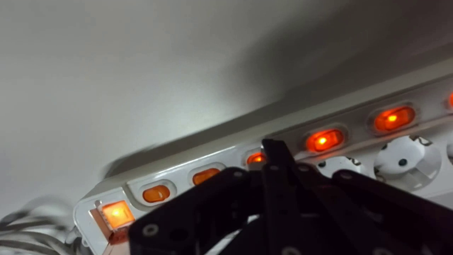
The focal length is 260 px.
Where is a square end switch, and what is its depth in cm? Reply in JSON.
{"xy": [118, 214], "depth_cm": 20.3}
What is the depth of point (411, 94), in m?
0.156
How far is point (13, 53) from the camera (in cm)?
21.2
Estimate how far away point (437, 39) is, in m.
0.176
